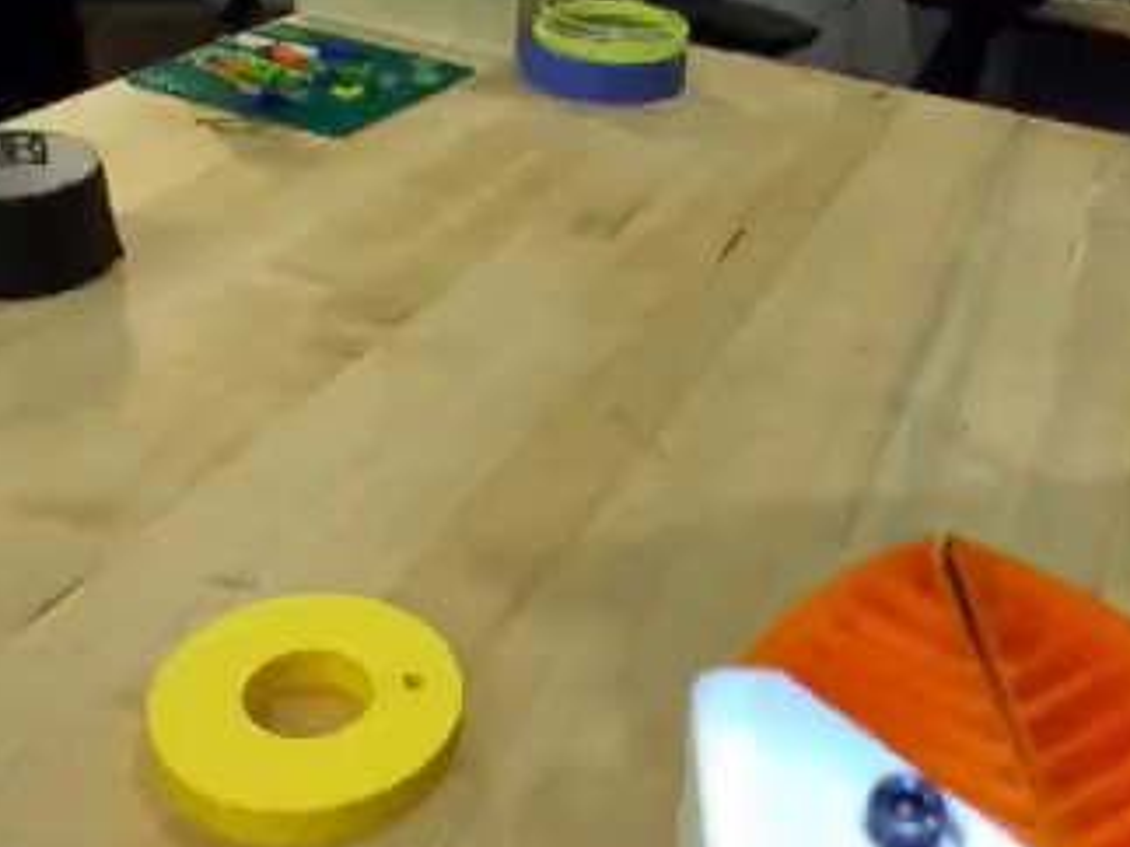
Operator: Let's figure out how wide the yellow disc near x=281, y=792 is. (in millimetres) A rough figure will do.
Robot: I'd estimate 85 mm.
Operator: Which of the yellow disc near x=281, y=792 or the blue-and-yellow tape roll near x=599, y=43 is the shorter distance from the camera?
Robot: The yellow disc.
